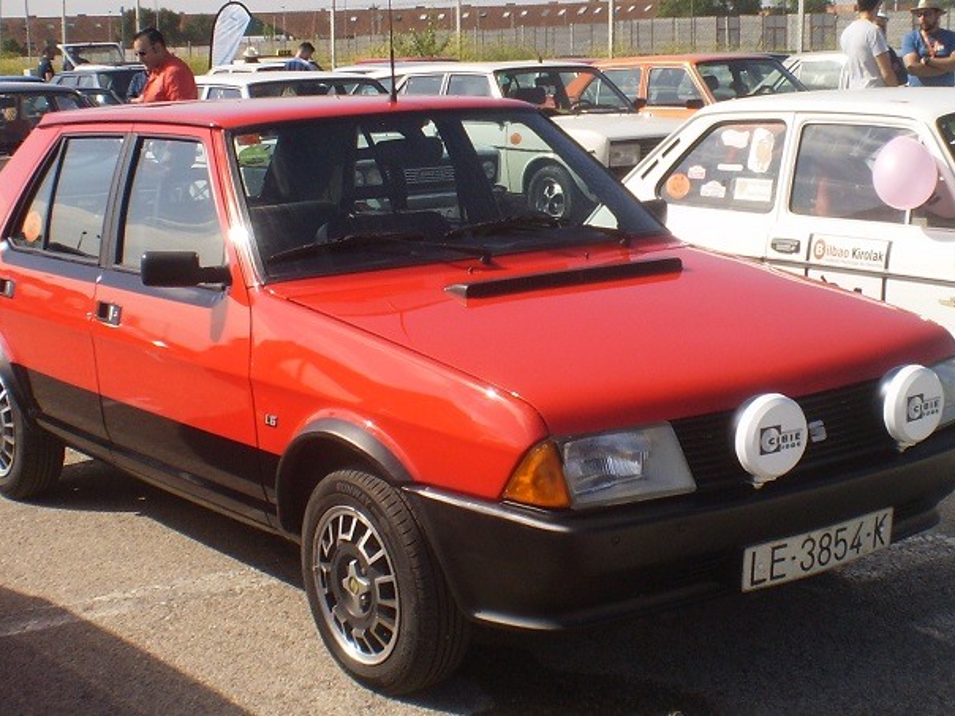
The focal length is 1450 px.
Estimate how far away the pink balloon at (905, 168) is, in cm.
626.2
